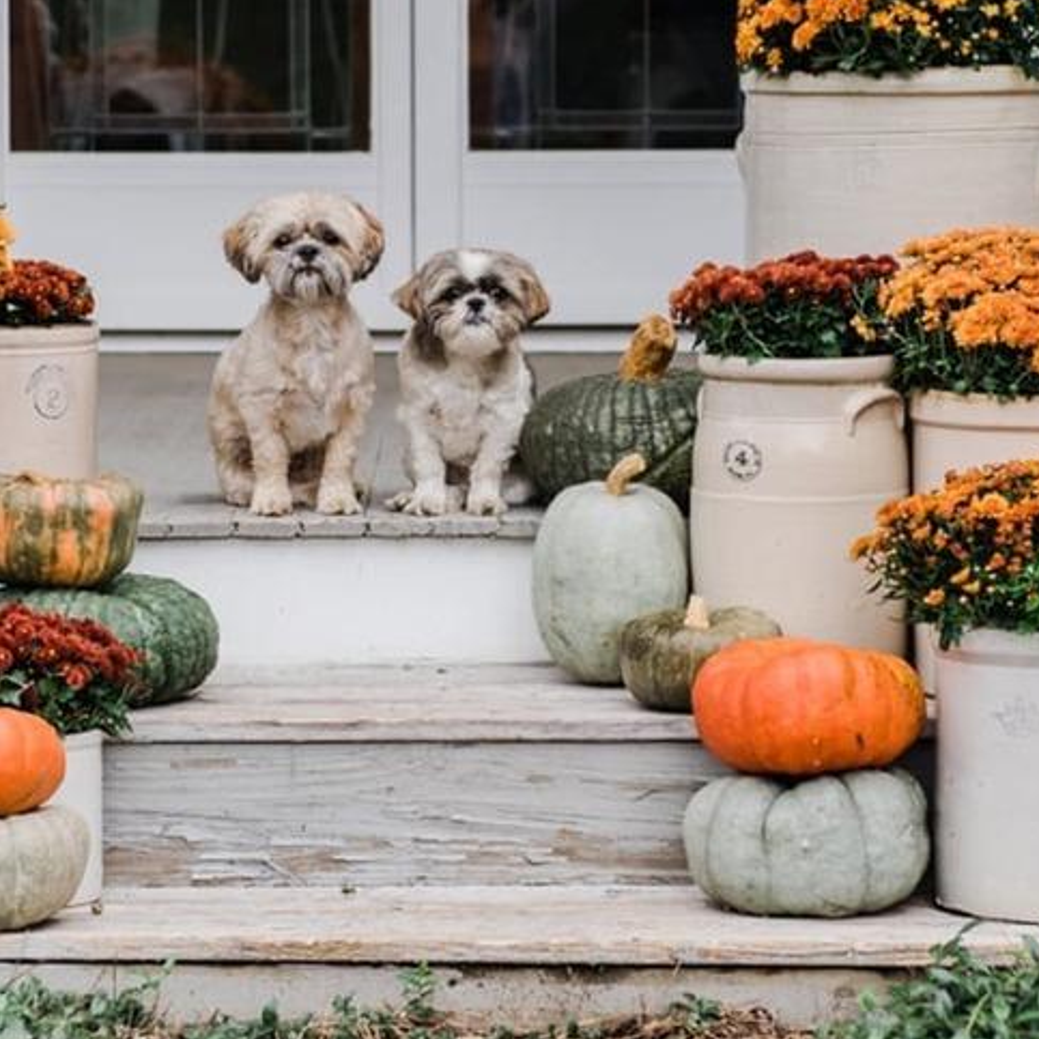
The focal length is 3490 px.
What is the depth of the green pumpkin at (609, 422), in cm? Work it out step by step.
Endpoints: (665, 317), (665, 494)
Actual size ≈ 27.2 cm
Size in pixels = 494 - 317 = 177 px
Depth = focal length × actual size / size in pixels = 3490 × 27.2 / 177 = 536.3 cm
